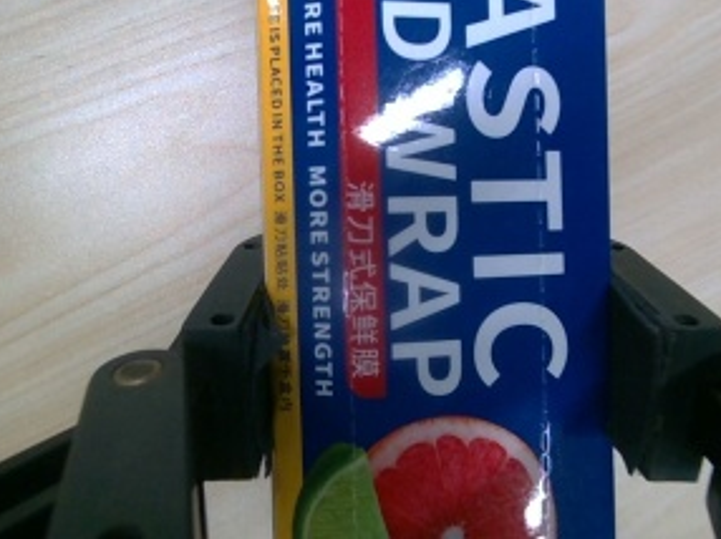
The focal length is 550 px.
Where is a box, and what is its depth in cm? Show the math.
Position in the image: (434, 59)
Opposite edges: (266, 239), (606, 233)
Apparent size = sqrt((606 - 266)**2 + (239 - 233)**2) = 340 px
Real size ~ 5.3 cm
Depth = focal length * real size / apparent size = 550 * 5.3 / 340 = 8.6 cm
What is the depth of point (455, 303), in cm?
8.2
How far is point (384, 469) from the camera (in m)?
0.080
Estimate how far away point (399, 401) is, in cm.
8.1
